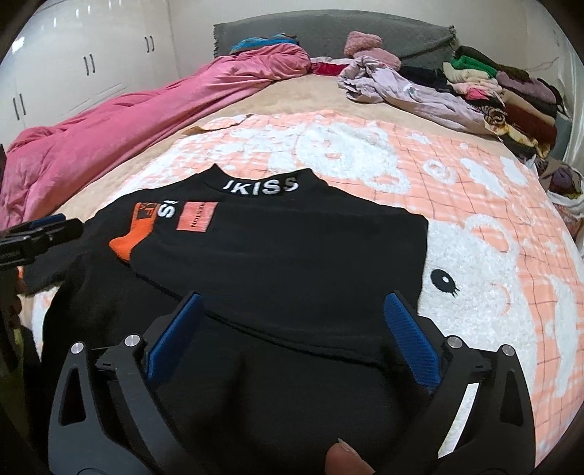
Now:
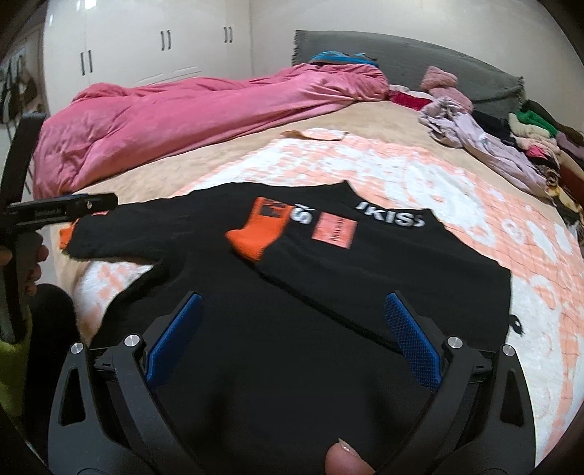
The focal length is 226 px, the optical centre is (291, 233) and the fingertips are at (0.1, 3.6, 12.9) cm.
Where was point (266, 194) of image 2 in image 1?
[146, 198]
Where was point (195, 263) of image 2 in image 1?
[92, 275]
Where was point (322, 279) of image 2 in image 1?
[172, 267]
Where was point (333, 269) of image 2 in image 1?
[187, 255]
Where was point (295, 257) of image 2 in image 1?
[156, 251]
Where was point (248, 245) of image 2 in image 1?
[123, 249]
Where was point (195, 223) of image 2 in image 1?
[94, 240]
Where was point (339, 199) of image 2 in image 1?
[207, 184]
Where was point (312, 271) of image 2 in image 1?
[164, 262]
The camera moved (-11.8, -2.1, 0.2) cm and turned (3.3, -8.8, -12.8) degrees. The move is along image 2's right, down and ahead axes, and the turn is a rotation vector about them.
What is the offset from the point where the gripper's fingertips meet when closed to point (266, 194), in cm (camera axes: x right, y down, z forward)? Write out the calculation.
In image 1: (146, 198)
Lens distortion: too large to triangulate
Estimated depth ~ 30.5 cm
Right of the camera = (x - centre x) * depth / focal length = (266 - 291) * 30.5 / 226 = -3.4 cm
Down from the camera = (y - centre y) * depth / focal length = (194 - 233) * 30.5 / 226 = -5.3 cm
From the fingertips = (right, down, depth) - fingertips = (-3.4, -5.3, 30.5) - (0.1, 3.6, 12.9) = (-3.5, -8.9, 17.6) cm
Between the fingers? no
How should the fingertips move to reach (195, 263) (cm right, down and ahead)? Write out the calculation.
In image 1: (92, 275)
Lens distortion: too large to triangulate
Estimated depth ~ 22.1 cm
Right of the camera ~ -10.1 cm
Down from the camera ~ 3.1 cm
From the fingertips = (right, down, depth) - fingertips = (-10.1, 3.1, 22.1) - (0.1, 3.6, 12.9) = (-10.2, -0.5, 9.2) cm
Between the fingers? no
